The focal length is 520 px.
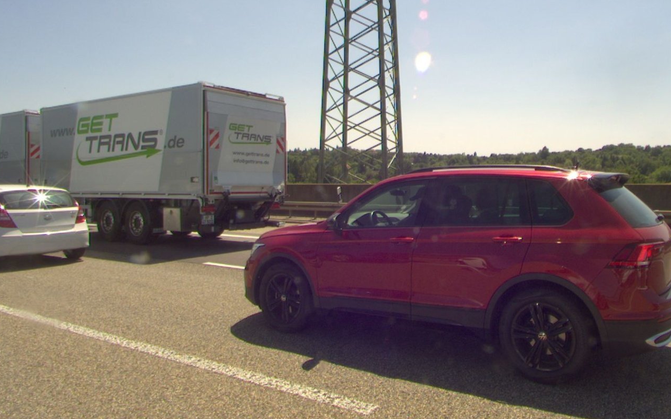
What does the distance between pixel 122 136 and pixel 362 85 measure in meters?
41.0

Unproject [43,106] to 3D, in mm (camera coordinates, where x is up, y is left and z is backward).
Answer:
(2940, 8438, -16165)

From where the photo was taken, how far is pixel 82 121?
586 inches

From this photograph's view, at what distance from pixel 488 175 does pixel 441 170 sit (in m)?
0.47

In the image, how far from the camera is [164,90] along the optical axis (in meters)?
12.7

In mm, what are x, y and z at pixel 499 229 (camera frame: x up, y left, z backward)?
(-162, -1330, -4066)

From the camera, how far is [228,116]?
39.9ft

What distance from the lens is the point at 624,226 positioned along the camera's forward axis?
3.56 meters

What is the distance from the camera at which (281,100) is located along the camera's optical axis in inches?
534

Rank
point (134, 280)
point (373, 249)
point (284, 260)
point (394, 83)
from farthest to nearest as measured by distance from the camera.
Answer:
point (394, 83) > point (134, 280) > point (284, 260) > point (373, 249)

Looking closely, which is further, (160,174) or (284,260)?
(160,174)

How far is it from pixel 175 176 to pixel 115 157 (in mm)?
2542

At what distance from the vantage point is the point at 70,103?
15152 mm

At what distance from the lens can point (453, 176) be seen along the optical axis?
448 centimetres

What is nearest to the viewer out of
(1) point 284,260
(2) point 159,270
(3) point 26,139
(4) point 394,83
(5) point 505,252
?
(5) point 505,252

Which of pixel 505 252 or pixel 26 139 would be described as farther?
pixel 26 139

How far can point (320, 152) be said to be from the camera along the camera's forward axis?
48.4m

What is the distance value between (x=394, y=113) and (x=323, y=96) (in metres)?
6.80

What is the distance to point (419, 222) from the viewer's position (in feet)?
14.4

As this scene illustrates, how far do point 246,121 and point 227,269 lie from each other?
14.2 feet

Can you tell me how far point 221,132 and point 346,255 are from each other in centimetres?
792

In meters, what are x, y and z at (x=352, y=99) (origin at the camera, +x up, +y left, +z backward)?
(9.68, -1.66, -47.16)

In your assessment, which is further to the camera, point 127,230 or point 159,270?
point 127,230
